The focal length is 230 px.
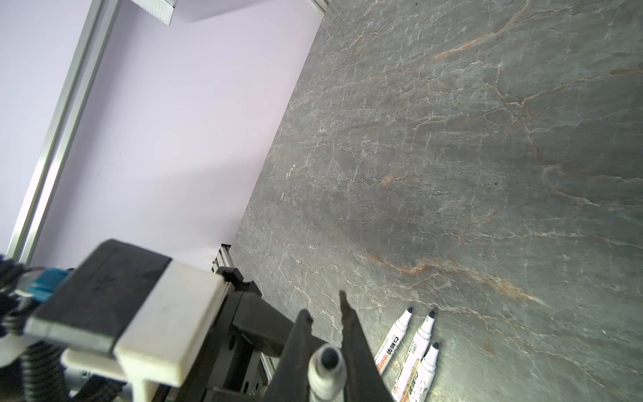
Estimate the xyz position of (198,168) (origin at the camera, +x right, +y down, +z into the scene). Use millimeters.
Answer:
(-331, -62, 583)

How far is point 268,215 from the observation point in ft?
1.754

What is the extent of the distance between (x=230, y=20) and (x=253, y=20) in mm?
53

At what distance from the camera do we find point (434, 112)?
0.936ft

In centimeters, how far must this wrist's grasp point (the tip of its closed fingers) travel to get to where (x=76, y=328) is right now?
7.9

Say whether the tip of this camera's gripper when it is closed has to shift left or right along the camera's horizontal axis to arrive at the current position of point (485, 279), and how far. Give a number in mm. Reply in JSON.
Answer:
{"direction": "right", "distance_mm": 145}

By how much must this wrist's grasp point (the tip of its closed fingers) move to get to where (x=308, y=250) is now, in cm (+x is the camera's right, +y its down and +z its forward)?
(-2.8, 4.2, 29.8)

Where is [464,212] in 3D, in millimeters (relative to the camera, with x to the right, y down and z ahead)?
(141, 18, 230)

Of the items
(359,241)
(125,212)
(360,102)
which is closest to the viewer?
(359,241)

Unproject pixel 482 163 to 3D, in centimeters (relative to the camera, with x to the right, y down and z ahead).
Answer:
(16.0, -2.9, 22.9)

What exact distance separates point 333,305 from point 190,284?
10.65 inches

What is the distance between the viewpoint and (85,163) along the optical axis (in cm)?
47.7

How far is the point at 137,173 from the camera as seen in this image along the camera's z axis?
0.526 metres

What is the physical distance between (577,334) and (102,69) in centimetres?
75.7

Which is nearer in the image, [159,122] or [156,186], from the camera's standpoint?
[159,122]

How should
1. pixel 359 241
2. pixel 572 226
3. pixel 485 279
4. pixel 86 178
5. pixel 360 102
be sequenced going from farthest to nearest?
1. pixel 86 178
2. pixel 360 102
3. pixel 359 241
4. pixel 485 279
5. pixel 572 226

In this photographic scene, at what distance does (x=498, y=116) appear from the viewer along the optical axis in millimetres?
231

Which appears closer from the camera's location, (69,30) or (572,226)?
(572,226)

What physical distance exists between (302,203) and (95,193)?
47.1 centimetres

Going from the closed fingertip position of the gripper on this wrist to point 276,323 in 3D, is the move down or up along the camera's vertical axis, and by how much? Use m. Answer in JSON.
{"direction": "down", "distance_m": 0.030}

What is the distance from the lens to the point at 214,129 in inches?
22.68

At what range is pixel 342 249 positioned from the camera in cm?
33.6

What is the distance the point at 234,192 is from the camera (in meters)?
0.646

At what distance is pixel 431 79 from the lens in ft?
0.987

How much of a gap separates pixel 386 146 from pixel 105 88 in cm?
56.8

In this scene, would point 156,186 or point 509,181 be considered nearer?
point 509,181

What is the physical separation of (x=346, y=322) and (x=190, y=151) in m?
0.612
